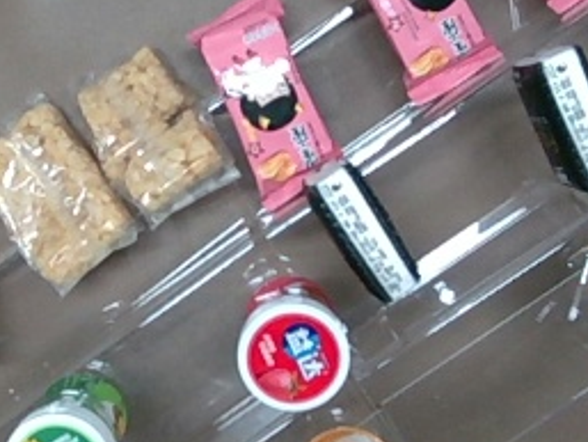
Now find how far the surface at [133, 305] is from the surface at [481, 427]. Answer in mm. ~251 millimetres
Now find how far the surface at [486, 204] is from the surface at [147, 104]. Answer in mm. ~232 millimetres
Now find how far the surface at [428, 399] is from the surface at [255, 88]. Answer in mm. ~246 millimetres
